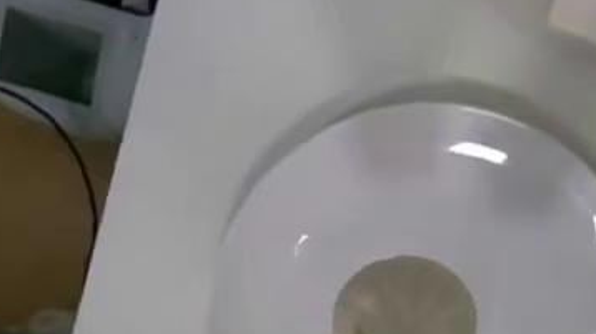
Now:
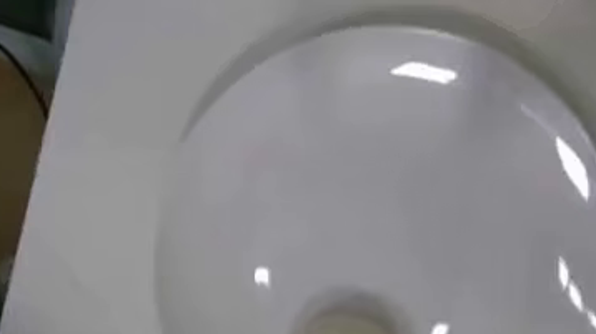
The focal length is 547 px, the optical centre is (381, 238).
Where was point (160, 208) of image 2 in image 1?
[220, 277]
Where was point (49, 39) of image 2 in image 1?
[88, 104]
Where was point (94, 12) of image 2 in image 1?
[158, 98]
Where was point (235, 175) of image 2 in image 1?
[288, 244]
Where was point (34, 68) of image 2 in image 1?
[75, 134]
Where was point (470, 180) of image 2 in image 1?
[506, 243]
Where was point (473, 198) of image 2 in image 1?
[510, 260]
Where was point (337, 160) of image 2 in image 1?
[381, 227]
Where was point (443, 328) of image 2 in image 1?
out of view
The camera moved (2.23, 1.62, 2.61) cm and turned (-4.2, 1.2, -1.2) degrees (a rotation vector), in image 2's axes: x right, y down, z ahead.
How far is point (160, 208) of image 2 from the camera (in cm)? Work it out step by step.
Same point in image 1: (220, 277)
Lens distortion: small
With the camera's turn undone = (220, 277) rotated by (4.2, -1.2, 1.2) degrees = (207, 233)
Parallax in x = 207 - 160 = 47 px
Pixels from centre = 207 - 381 = -174 px
Depth = (focal length * move right - pixels from centre * move ahead) / parallax = (547 * 2.23 - (-174) * 2.61) / 47 = (1219.81 - (-454.14)) / 47 = 1673.95 / 47 = 35.6 cm
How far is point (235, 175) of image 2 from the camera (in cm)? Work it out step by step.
Same point in image 1: (288, 244)
Lens distortion: small
With the camera's turn undone = (288, 244) rotated by (4.2, -1.2, 1.2) degrees = (276, 202)
Parallax in x = 276 - 235 = 41 px
Pixels from centre = 276 - 381 = -105 px
Depth = (focal length * move right - pixels from centre * move ahead) / parallax = (547 * 2.23 - (-105) * 2.61) / 41 = (1219.81 - (-274.05)) / 41 = 1493.86 / 41 = 36.4 cm
